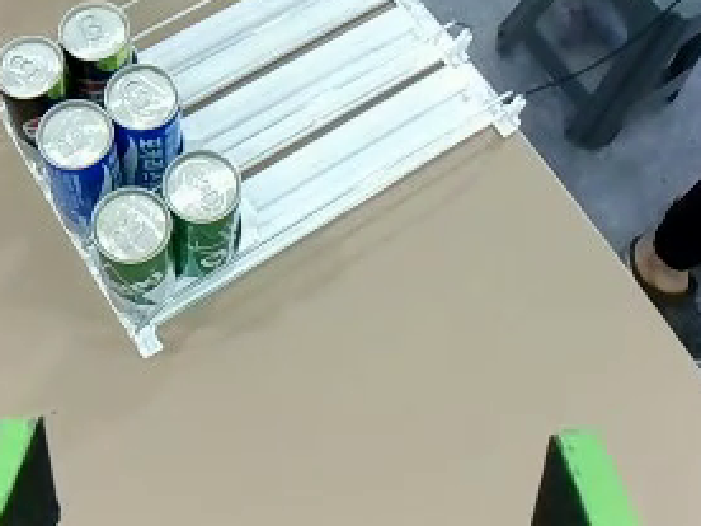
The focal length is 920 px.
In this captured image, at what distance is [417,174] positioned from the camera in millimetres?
763

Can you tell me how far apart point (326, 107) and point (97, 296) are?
24.8 cm

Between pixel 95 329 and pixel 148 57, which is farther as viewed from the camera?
pixel 148 57

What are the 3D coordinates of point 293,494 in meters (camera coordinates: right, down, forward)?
(-0.041, 0.173, 0.669)

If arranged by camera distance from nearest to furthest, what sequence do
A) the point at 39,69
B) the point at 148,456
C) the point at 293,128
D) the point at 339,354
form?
the point at 39,69
the point at 148,456
the point at 339,354
the point at 293,128

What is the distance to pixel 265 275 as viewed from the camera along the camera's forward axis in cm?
71.7

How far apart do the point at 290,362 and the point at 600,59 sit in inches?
54.21

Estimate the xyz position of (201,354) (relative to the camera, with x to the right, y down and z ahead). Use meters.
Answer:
(-0.113, 0.071, 0.690)

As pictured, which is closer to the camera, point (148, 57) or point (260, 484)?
point (260, 484)

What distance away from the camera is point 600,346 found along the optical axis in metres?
0.741

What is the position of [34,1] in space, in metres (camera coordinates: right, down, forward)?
(-0.283, -0.233, 0.762)

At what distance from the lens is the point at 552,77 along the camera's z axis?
73.50 inches

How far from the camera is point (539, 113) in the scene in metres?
1.863

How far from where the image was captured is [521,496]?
0.692 m

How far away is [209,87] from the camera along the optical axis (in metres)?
0.756

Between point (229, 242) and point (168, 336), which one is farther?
point (168, 336)

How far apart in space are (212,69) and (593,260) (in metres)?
0.364

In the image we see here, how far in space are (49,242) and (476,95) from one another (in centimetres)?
38.5

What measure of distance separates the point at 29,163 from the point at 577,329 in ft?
1.547

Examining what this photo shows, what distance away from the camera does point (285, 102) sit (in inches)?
30.02

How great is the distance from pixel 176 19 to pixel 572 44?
128.4 cm

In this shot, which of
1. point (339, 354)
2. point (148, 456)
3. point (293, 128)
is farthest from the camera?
point (293, 128)

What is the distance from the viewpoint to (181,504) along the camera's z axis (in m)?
0.654
